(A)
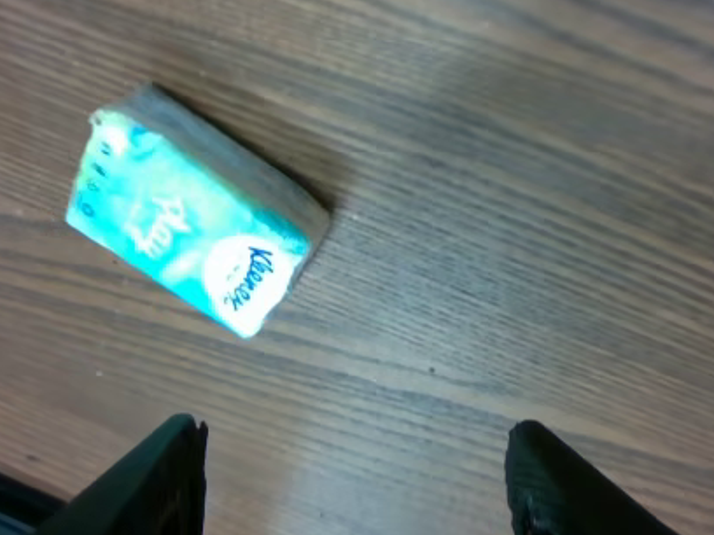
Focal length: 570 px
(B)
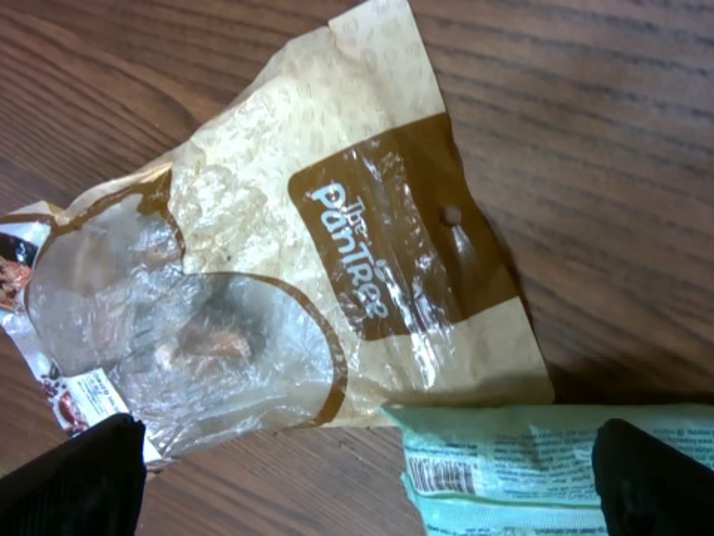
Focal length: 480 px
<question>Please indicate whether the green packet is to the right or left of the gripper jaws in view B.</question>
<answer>right</answer>
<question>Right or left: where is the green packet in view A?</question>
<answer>left</answer>
